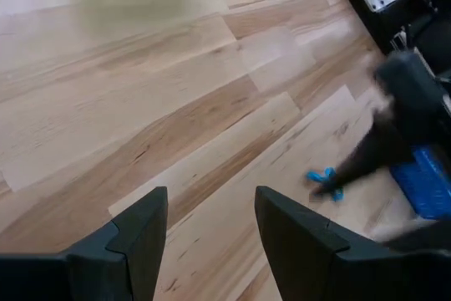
range to the blue basket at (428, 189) from gripper tips: 447 mm
